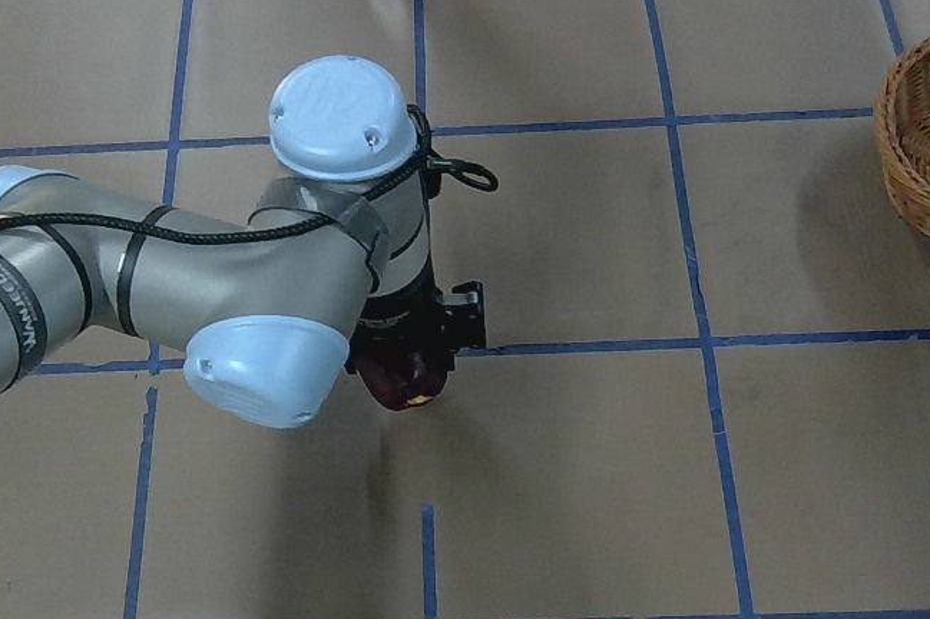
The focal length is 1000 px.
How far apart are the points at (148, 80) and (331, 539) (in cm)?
52.5
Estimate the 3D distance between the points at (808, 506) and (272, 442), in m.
0.445
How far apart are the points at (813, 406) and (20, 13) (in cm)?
89.8
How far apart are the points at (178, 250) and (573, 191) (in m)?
0.522
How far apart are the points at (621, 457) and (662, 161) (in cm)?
30.2
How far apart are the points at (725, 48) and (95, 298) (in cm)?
73.7
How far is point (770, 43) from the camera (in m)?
1.001
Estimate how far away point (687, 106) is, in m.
0.979
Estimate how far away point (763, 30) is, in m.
1.009
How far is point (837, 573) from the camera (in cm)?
78.6
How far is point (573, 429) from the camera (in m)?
0.845
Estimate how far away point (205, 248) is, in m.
0.516
